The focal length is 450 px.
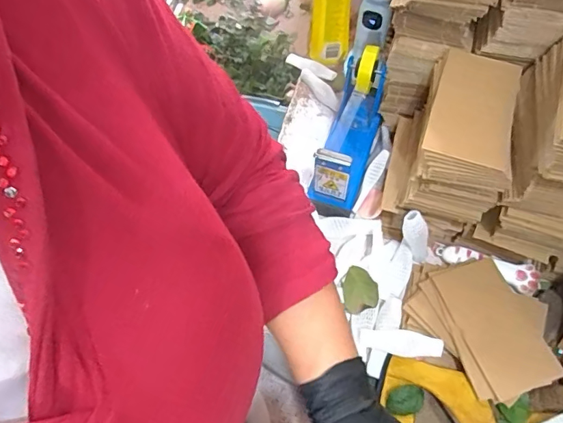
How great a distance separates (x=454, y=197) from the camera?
0.474 metres

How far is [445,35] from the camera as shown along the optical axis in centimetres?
49.9

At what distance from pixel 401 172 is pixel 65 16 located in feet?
1.466

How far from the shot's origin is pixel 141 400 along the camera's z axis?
7.31 inches

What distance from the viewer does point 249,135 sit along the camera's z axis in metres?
0.327

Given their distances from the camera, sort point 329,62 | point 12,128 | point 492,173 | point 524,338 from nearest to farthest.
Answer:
1. point 12,128
2. point 492,173
3. point 524,338
4. point 329,62

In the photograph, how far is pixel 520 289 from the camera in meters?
0.535

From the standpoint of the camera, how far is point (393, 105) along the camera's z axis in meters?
0.602

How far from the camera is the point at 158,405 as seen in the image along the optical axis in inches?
7.58

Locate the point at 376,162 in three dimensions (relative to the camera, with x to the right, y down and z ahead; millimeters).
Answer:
(126, -65, 597)

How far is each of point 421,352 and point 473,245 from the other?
0.496ft

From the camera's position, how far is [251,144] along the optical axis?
13.00 inches

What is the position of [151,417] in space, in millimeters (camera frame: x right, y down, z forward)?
(-55, 86, 189)

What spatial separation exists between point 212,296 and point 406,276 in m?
0.359

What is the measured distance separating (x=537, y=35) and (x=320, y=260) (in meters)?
0.332

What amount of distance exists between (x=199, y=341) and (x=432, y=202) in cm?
34.5

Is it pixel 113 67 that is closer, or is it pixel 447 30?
pixel 113 67

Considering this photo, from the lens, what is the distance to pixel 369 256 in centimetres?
56.5

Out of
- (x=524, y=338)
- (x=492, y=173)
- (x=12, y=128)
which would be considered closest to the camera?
(x=12, y=128)

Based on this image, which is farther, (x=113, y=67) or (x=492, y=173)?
(x=492, y=173)

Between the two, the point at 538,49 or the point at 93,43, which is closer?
the point at 93,43

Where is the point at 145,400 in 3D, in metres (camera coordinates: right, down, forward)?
(-0.056, 0.079, 0.188)

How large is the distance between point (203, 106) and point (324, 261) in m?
0.155
